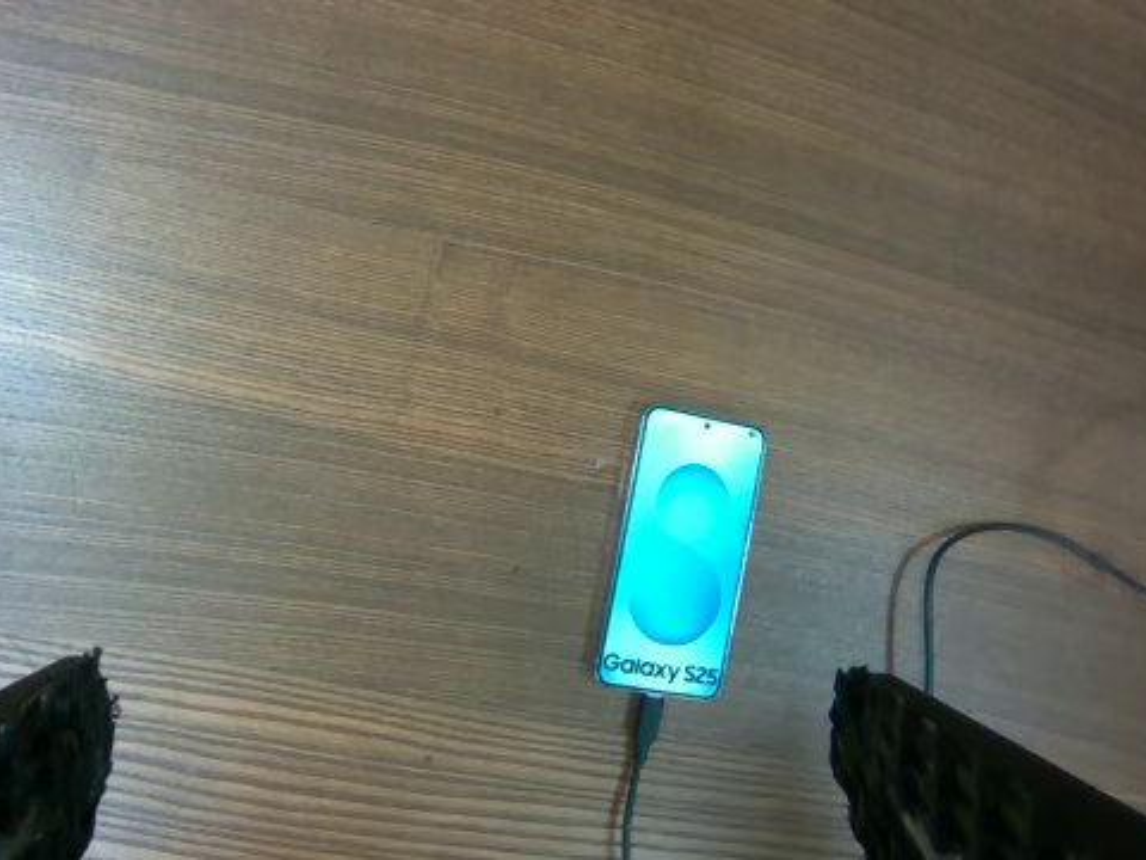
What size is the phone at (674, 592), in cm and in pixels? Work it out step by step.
Actual size ≈ 14.5 cm
Endpoints: (657, 694), (706, 416)
Size in pixels = √((706 - 657)² + (694 - 416)²) = 282 px
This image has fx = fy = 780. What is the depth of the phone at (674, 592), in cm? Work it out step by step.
Depth = focal length · actual size / size in pixels = 780 · 14.5 / 282 = 40.1 cm
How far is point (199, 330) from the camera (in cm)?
36.1
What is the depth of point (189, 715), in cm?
35.9
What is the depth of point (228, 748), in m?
0.363
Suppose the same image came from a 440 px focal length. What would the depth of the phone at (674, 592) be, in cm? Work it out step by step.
Depth = focal length · actual size / size in pixels = 440 · 14.5 / 282 = 22.6 cm
